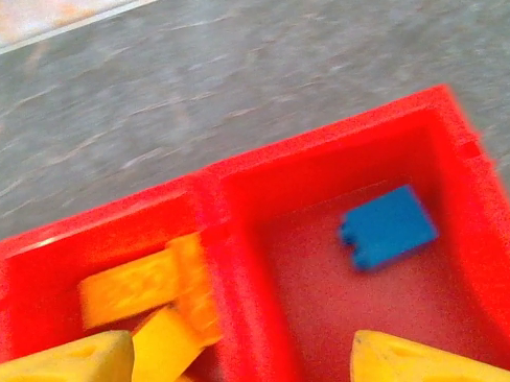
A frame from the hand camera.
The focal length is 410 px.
1. Excluding the object nearer the right edge of the view, which one remains, the blue lego at [391, 225] or the yellow-orange lego at [122, 291]?
the yellow-orange lego
2. If a vertical line swept across the image from left to right, which would it hit last: the orange lego at [196, 307] or the blue lego at [391, 225]?
the blue lego
3. If this photo were cropped to just its left half, would most of the yellow-orange lego at [122, 291] survive the crop?
yes
